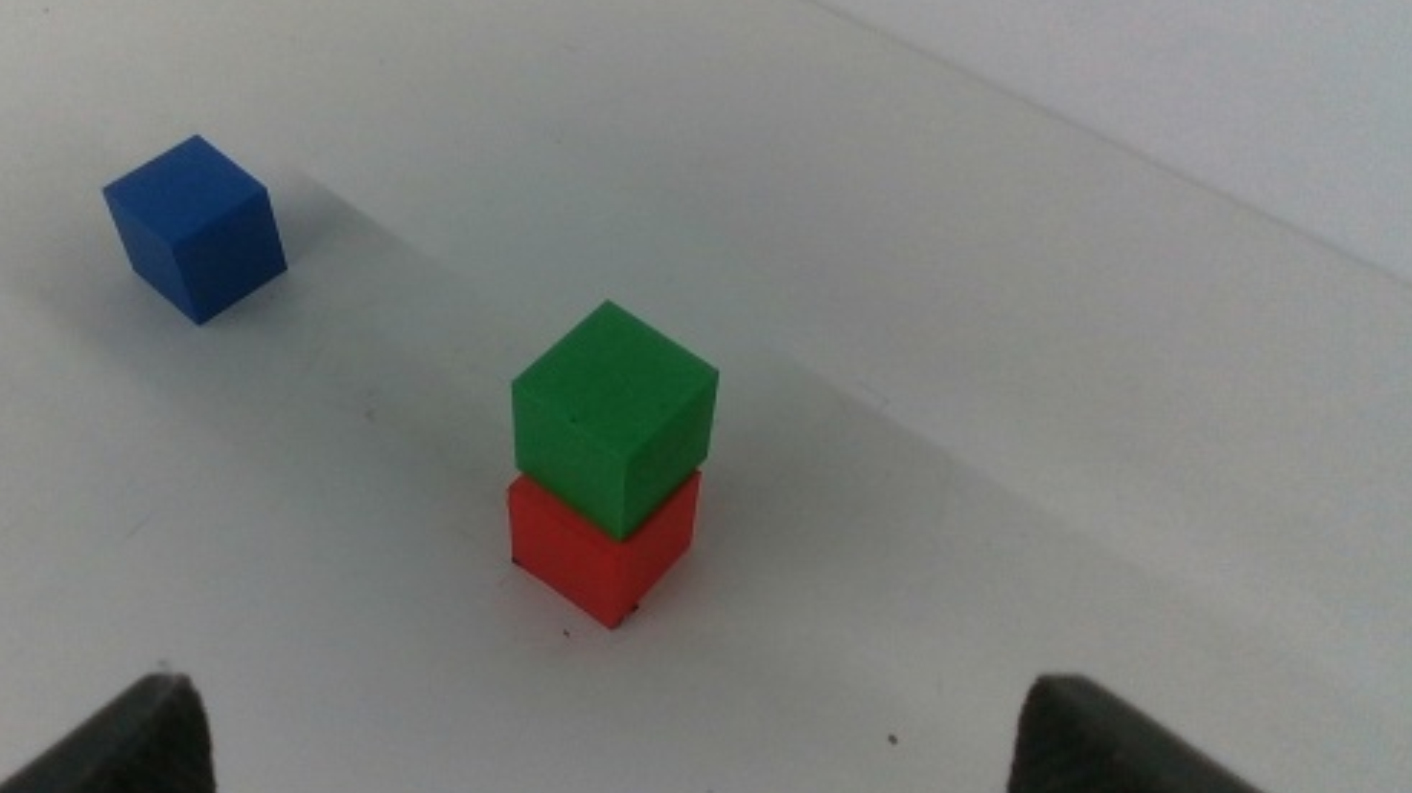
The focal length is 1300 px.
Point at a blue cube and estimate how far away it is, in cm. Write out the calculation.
Location: (191, 211)
Opposite edges: (155, 159), (243, 297)
Span in pixels = sqrt((243 - 155)^2 + (297 - 159)^2) = 164 px
True span ≈ 6.9 cm
Distance from the camera = focal length * true span / span in pixels = 1300 * 6.9 / 164 = 54.7 cm
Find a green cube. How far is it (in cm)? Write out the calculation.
Location: (613, 397)
Opposite edges: (553, 494), (669, 340)
Span in pixels = sqrt((669 - 553)^2 + (494 - 340)^2) = 193 px
True span ≈ 6.6 cm
Distance from the camera = focal length * true span / span in pixels = 1300 * 6.6 / 193 = 44.5 cm
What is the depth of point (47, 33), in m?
0.696
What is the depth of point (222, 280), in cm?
56.4
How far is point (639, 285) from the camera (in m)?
0.583
